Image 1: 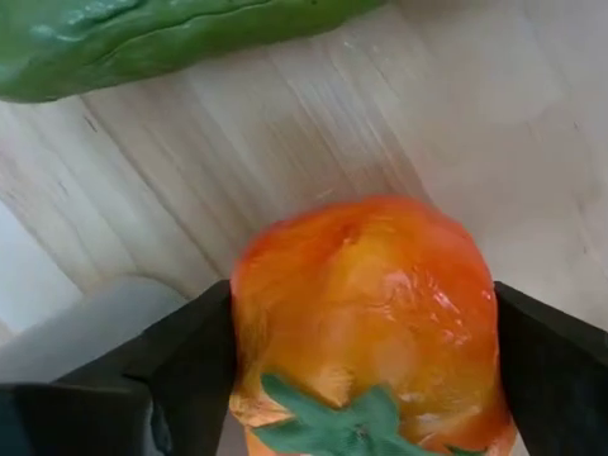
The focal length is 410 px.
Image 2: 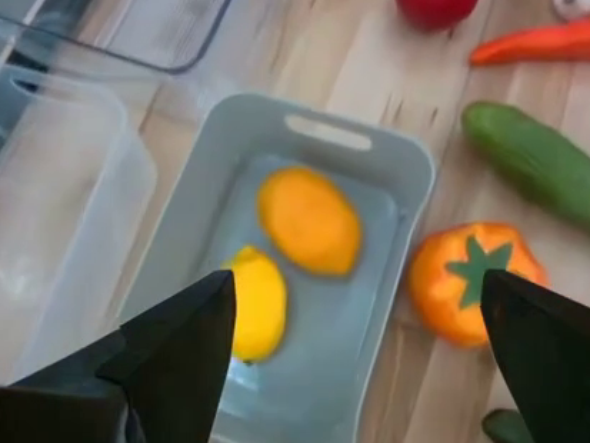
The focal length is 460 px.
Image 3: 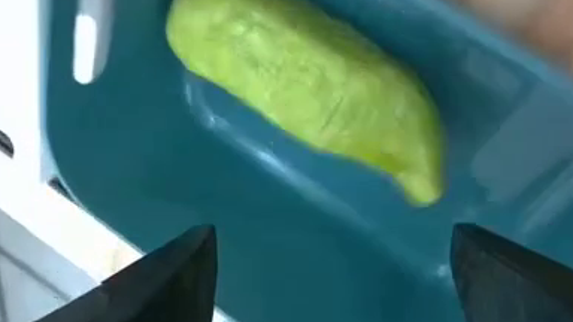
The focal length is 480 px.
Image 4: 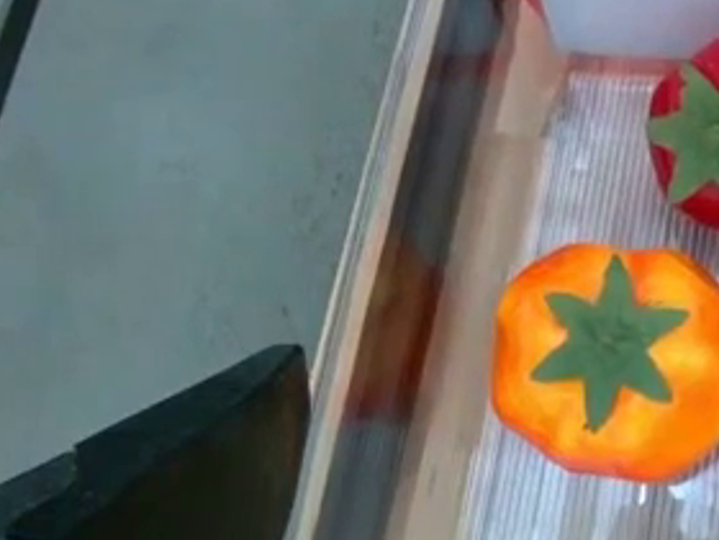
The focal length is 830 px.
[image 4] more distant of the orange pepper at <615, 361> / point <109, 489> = The orange pepper at <615, 361>.
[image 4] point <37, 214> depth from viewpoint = 162.7 cm.
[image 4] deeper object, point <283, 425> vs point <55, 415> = Point <55, 415>.
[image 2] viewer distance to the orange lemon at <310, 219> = 27.9 cm.
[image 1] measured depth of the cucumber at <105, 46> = 9.0 cm.
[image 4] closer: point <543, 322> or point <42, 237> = Point <543, 322>.
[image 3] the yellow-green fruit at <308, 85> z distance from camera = 16.8 cm.
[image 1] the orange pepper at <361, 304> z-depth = 8.1 cm.
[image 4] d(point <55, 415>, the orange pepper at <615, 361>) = 139.7 cm.
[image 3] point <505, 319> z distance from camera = 8.4 cm.
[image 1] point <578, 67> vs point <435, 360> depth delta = 2.3 cm.
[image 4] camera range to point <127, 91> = 161.2 cm.
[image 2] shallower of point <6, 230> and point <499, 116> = Point <499, 116>.
